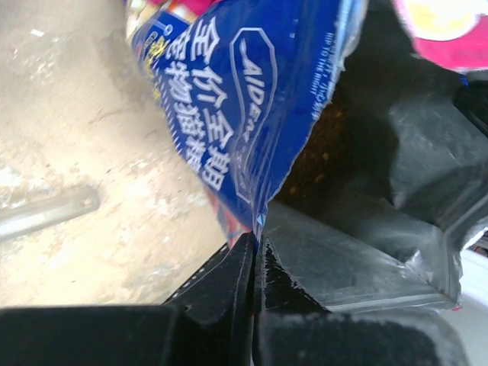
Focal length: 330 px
Question: What is the forward (approach-axis) distance from the jaw tips to the translucent scoop seen at (3,225) in cm? A rough figure will do. Leave out the unit.
Answer: 10

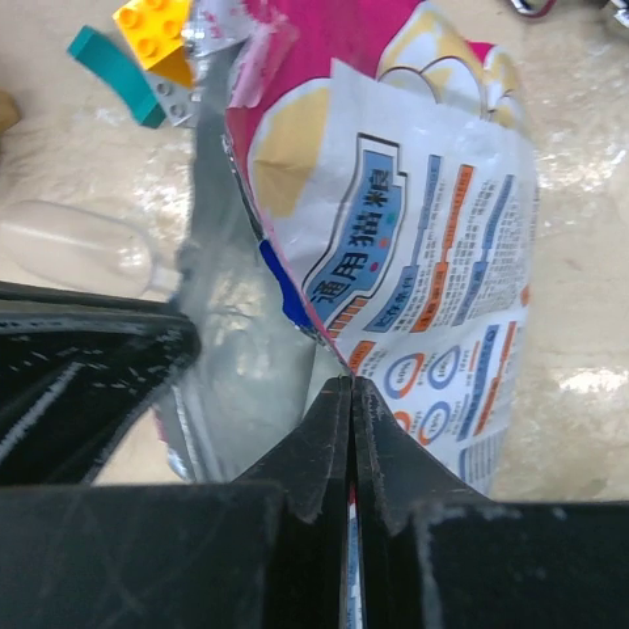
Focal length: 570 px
Question: What is the forward (approach-axis) distance from the jaw tips to the translucent scoop seen at (79,248) in cm? A rough figure will do. Leave out the unit.
Answer: 28

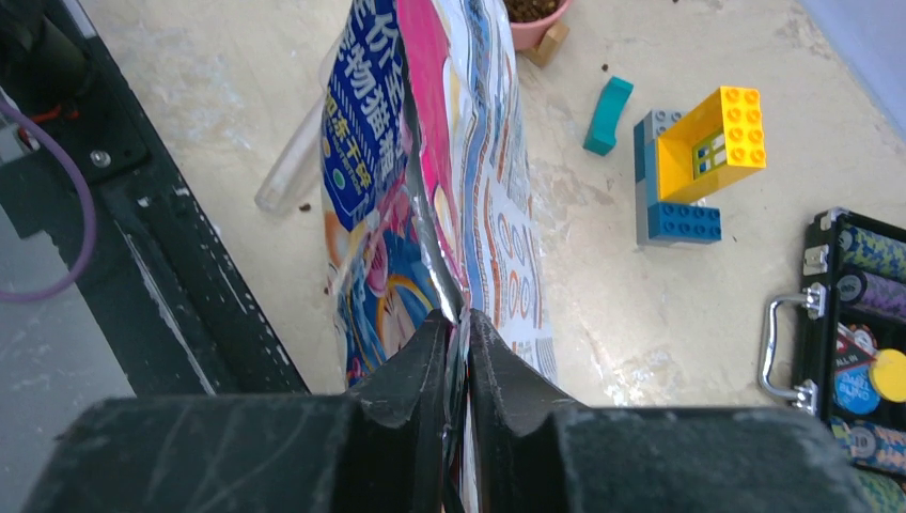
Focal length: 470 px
Question: What is the forward (approach-axis) distance from the jaw tips to the pink bowl seen at (527,31) in cm? A rough figure will do. Leave out the unit.
Answer: 37

